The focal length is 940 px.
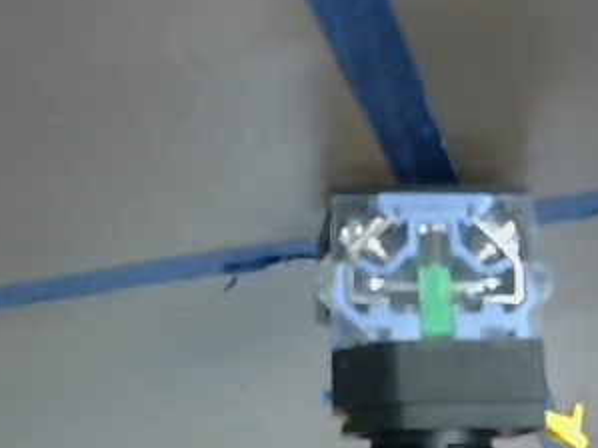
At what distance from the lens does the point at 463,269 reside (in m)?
0.14

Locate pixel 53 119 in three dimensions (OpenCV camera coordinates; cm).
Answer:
(-3.7, -1.6, 14.6)

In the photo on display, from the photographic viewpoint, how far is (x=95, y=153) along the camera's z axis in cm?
15.4

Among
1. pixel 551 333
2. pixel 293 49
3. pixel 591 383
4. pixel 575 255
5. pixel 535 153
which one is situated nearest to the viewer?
pixel 293 49

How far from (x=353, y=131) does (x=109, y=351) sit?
114 millimetres

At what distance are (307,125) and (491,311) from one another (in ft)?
0.13

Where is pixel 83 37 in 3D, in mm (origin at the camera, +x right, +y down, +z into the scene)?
(-29, -25, 129)

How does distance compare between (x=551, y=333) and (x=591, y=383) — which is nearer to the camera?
(x=551, y=333)

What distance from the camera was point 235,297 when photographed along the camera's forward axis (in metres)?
0.20

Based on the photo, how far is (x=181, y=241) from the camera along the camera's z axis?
0.595 feet

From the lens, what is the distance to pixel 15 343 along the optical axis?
0.23m

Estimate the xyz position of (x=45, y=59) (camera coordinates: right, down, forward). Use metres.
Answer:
(-0.035, -0.023, 0.133)

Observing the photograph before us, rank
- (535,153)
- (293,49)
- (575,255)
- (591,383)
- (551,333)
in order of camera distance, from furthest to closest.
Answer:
(591,383), (551,333), (575,255), (535,153), (293,49)

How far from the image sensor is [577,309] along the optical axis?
8.19 inches

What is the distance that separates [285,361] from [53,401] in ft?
0.25

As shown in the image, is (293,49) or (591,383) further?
(591,383)

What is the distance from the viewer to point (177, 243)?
182mm

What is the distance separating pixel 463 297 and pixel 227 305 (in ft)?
0.26

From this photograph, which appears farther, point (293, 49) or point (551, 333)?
point (551, 333)

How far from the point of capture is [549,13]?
122 mm

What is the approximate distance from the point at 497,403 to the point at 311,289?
2.76 inches

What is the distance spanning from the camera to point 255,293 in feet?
0.66
